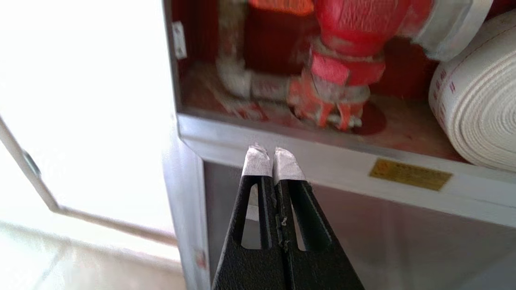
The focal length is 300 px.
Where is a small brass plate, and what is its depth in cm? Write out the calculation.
Position in the image: (409, 174)
Endpoints: (373, 167), (446, 182)
Apparent span = √((446 − 373)² + (182 − 167)²) = 75 px
Physical span ≈ 9.1 cm
Distance from the camera = focal length × physical span ÷ apparent span = 300 × 9.1 ÷ 75 = 36.4 cm
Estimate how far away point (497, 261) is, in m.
0.45
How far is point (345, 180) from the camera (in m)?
0.41
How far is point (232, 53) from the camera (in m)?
0.41
